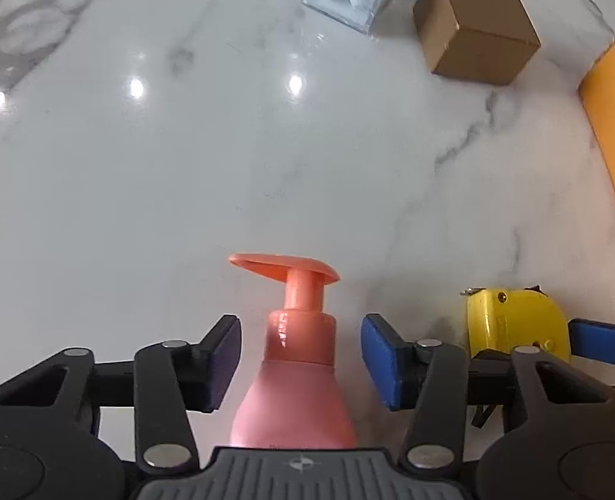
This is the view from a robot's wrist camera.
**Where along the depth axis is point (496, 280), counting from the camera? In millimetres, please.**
210mm

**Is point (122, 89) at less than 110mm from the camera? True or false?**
false

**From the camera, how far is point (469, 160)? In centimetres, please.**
23.0cm

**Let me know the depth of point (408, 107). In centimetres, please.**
23.5cm

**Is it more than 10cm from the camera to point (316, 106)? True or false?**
true

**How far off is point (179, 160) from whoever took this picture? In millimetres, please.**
205mm

